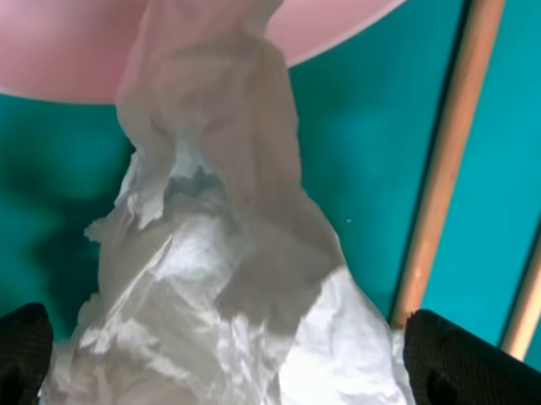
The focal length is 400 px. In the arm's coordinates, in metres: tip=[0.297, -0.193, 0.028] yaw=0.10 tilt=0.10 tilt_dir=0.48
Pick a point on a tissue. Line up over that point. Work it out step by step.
Tissue: pixel (218, 294)
Spot straight below the gripper: (226, 325)
Gap right in the image ≈ -0.001 m
Gap up in the image ≈ 0.010 m
Image right, in the arm's axes = (cos(yaw), sin(yaw)) = (cos(0.10), sin(0.10)) = (0.995, 0.100)
Image up, in the arm's axes = (-sin(yaw), cos(yaw)) = (-0.100, 0.995)
Move = gap right × image right + gap up × image up = -0.001 × (0.995, 0.100) + 0.010 × (-0.100, 0.995) = (-0.002, 0.010) m
New position = tip + move = (0.297, -0.193) + (-0.002, 0.010) = (0.295, -0.183) m
Length of the move = √((-0.002)² + 0.010²) = 0.010 m
Lined up before the move (within 0.02 m)? 0.010 < 0.02, so yes
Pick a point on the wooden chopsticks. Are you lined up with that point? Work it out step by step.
Wooden chopsticks: pixel (452, 159)
Spot straight below the gripper: (226, 325)
Gap right in the image ≈ 0.066 m
Gap up in the image ≈ 0.031 m
Image right, in the arm's axes = (cos(yaw), sin(yaw)) = (cos(0.10), sin(0.10)) = (0.995, 0.100)
Image up, in the arm's axes = (-sin(yaw), cos(yaw)) = (-0.100, 0.995)
Move = gap right × image right + gap up × image up = 0.066 × (0.995, 0.100) + 0.031 × (-0.100, 0.995) = (0.063, 0.037) m
New position = tip + move = (0.297, -0.193) + (0.063, 0.037) = (0.360, -0.156) m
Length of the move = √(0.063² + 0.037²) = 0.073 m
Lined up (within 0.02 m)? 0.073 ≥ 0.02, so no
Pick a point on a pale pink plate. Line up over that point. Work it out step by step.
Pale pink plate: pixel (20, 21)
Spot straight below the gripper: (226, 325)
Gap right in the image ≈ -0.043 m
Gap up in the image ≈ 0.067 m
Image right, in the arm's axes = (cos(yaw), sin(yaw)) = (cos(0.10), sin(0.10)) = (0.995, 0.100)
Image up, in the arm's axes = (-sin(yaw), cos(yaw)) = (-0.100, 0.995)
Move = gap right × image right + gap up × image up = -0.043 × (0.995, 0.100) + 0.067 × (-0.100, 0.995) = (-0.049, 0.062) m
New position = tip + move = (0.297, -0.193) + (-0.049, 0.062) = (0.248, -0.131) m
Length of the move = √((-0.049)² + 0.062²) = 0.079 m
Lined up before the move (within 0.02 m)? 0.079 ≥ 0.02, so no
